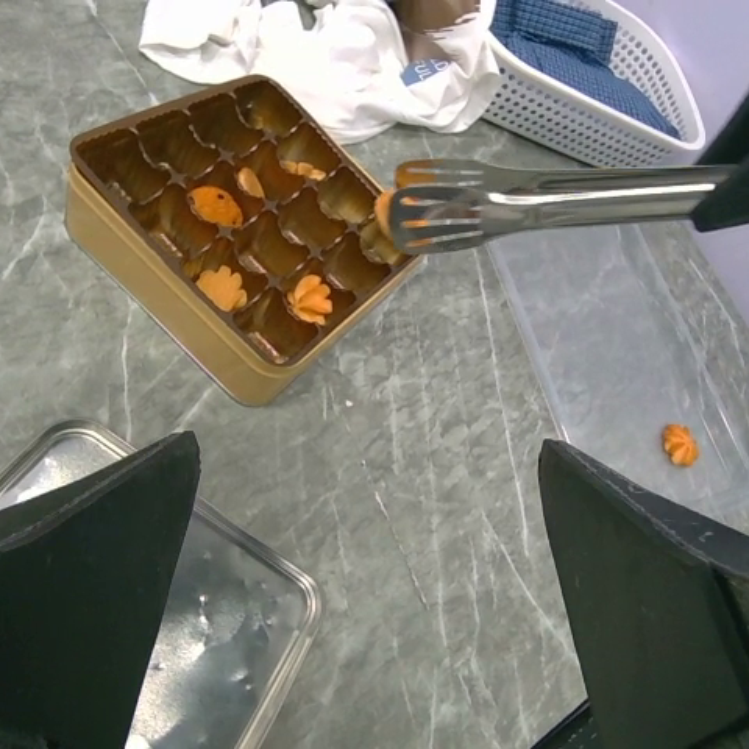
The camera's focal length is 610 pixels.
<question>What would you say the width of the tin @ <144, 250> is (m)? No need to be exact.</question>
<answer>About 0.18 meters.</answer>
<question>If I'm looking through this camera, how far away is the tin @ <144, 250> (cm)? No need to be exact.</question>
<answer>About 35 centimeters.</answer>
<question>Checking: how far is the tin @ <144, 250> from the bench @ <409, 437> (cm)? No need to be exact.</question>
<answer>About 22 centimeters.</answer>
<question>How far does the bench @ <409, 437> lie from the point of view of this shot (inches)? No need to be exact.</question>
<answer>About 18 inches.</answer>
